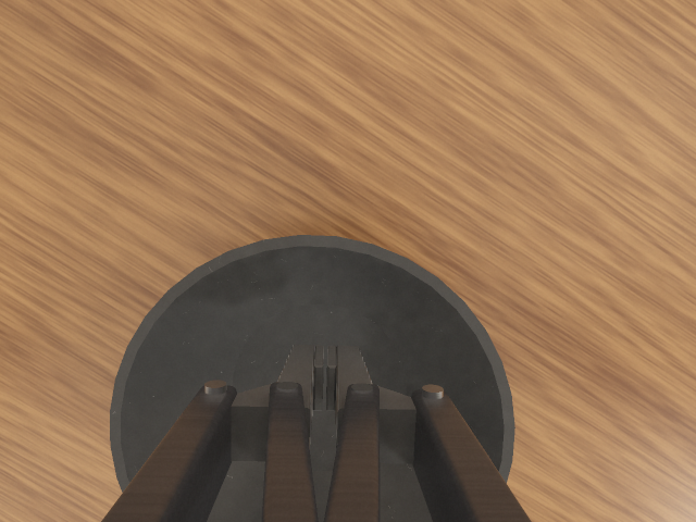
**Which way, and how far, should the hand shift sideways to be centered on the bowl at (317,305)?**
left: 3 millimeters

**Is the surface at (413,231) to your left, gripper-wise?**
no

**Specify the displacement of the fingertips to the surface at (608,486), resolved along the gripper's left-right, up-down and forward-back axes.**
right: 99 millimeters / down: 57 millimeters / forward: 31 millimeters

